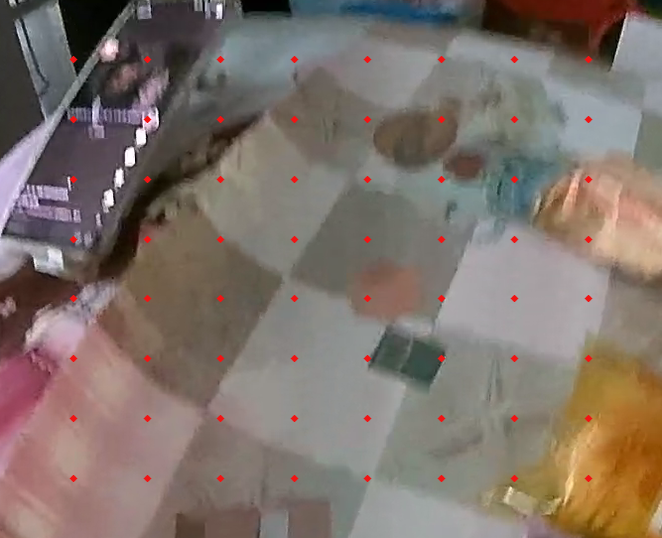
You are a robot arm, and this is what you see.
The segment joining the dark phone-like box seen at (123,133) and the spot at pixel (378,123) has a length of 5 inches.
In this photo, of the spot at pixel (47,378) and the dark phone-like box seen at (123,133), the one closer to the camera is the spot at pixel (47,378).
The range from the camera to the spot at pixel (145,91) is 12 inches.
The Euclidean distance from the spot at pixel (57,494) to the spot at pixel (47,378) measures 3 inches.
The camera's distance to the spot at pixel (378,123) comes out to 13 inches.
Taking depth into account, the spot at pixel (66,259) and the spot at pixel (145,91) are 4 inches apart.
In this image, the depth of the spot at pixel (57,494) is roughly 6 inches.
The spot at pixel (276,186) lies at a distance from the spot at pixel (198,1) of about 6 inches.
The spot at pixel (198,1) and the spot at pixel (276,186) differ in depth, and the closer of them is the spot at pixel (276,186).
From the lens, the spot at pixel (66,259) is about 11 inches away.
